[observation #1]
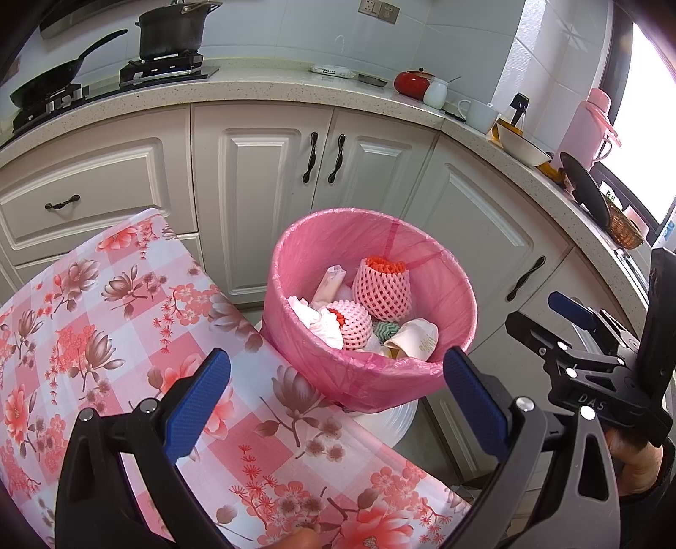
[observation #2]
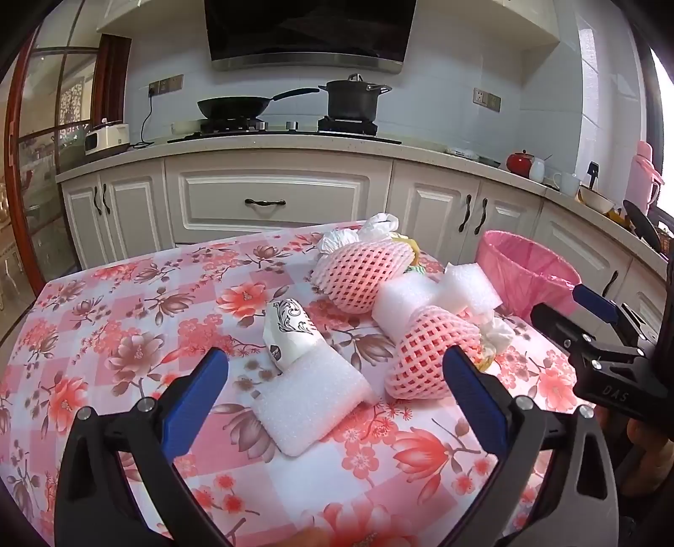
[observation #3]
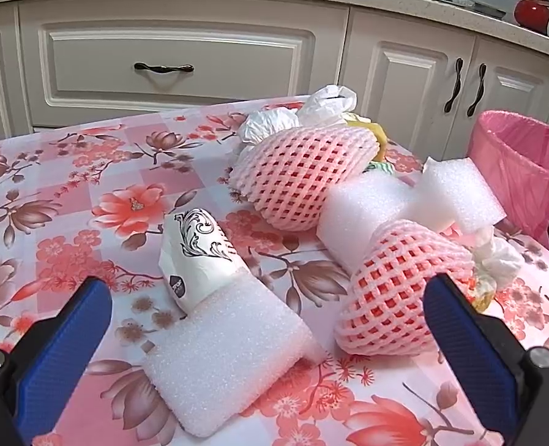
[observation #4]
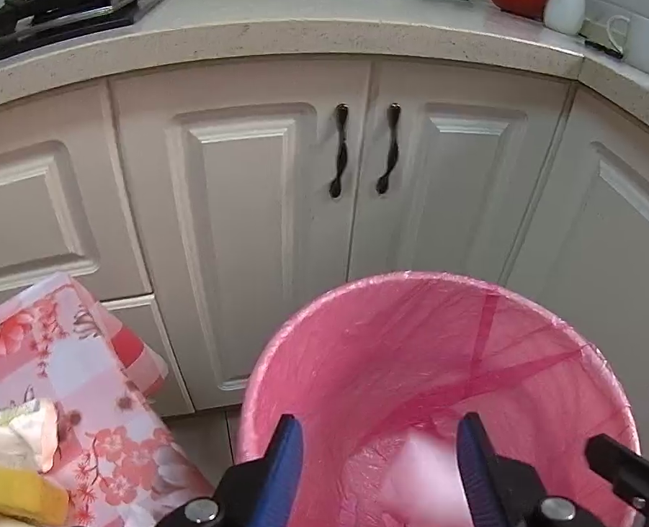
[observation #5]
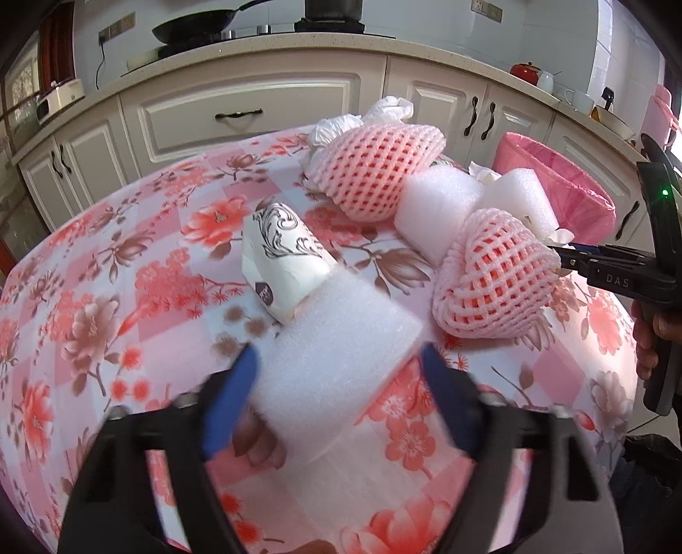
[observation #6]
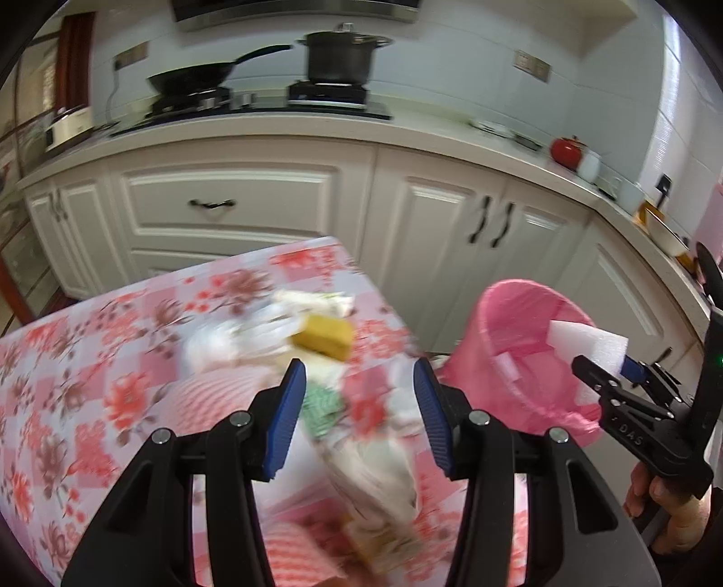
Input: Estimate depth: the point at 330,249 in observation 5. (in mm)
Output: 214 millimetres
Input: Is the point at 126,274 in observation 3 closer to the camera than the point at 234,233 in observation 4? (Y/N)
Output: Y
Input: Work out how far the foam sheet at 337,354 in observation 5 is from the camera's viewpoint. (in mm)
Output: 108 millimetres
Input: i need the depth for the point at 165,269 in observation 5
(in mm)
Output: 191 millimetres
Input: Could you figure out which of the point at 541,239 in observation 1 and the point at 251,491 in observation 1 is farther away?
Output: the point at 541,239 in observation 1
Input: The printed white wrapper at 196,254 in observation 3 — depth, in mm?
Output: 218 millimetres
